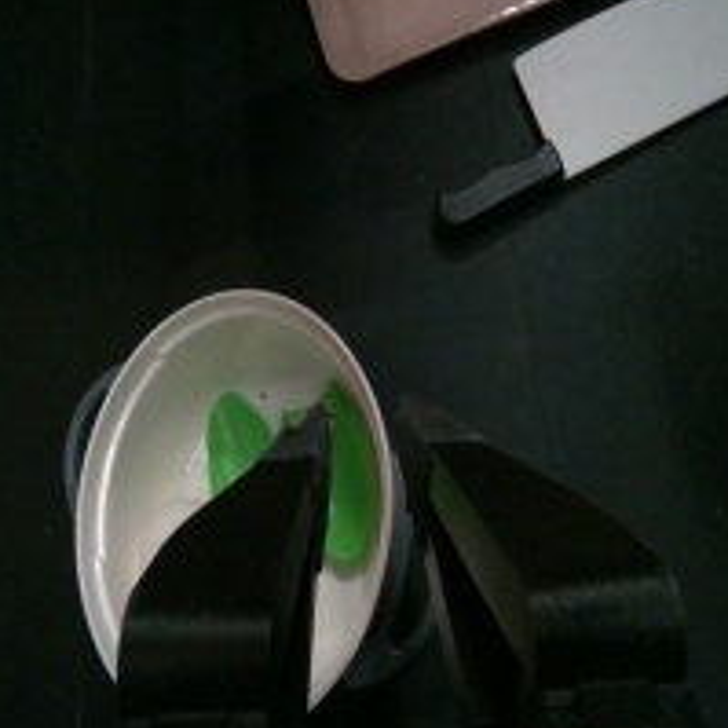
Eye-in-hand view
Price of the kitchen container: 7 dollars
Input: How far back from the lens is the surface at <148, 203>? Tell me briefly.
Output: Roughly 296 millimetres from the viewpoint.
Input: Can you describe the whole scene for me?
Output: Two black gripper jaws extend from the bottom of the view, with one jaw over a whitish round container holding smooth green objects. Toward the upper right lies a broad-bladed knife with a black handle, and a pinkish item with a rounded corner is partly visible at the top. Everything rests on a dark surface.
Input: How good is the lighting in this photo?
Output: The lighting is dim, and the image looks a little soft.
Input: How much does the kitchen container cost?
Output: The kitchen container costs 7 dollars.
Input: How far from the surface at <148, 203> is the cleaver near <620, 85>? Tell me briefly.
Output: Looks like 235 millimetres.
Input: Give the depth of the surface at <612, 704> relative to the camera. Tell me briefly.
Output: 72 millimetres or so.
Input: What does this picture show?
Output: A black gripper reaches over a pale container with green objects inside, on a dark surface with a cleaver and part of a pink item nearby.
Input: Give me the range from the camera to the cleaver near <620, 85>. Tell me briefly.
Output: Estimated at 268 millimetres.
